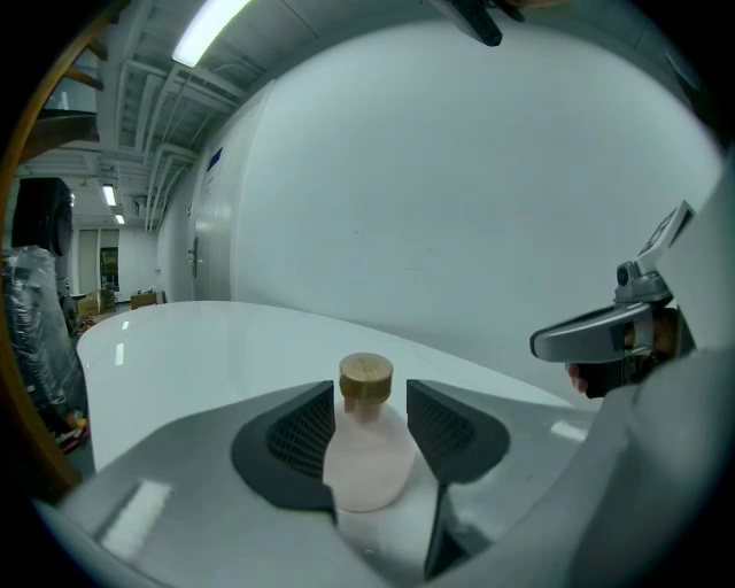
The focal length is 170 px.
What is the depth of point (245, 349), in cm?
27.2
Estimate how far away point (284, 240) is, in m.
0.561
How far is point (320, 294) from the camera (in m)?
0.517
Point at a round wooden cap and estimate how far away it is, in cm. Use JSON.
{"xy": [364, 380], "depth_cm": 8.2}
